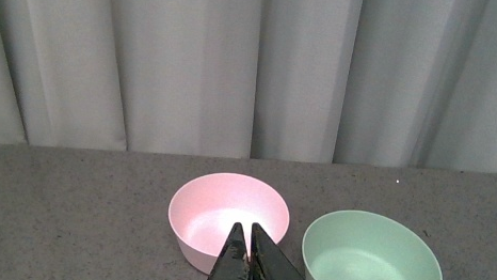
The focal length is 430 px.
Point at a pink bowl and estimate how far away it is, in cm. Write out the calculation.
Location: (218, 200)
Edge pixels: (176, 237), (277, 192)
Size in pixels = sqrt((277 - 176)**2 + (237 - 192)**2) = 111 px
Real size ~ 11.5 cm
Distance = focal length * real size / size in pixels = 430 * 11.5 / 111 = 44.5 cm
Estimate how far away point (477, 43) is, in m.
0.523
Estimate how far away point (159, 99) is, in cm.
54.9
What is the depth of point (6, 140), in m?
0.604
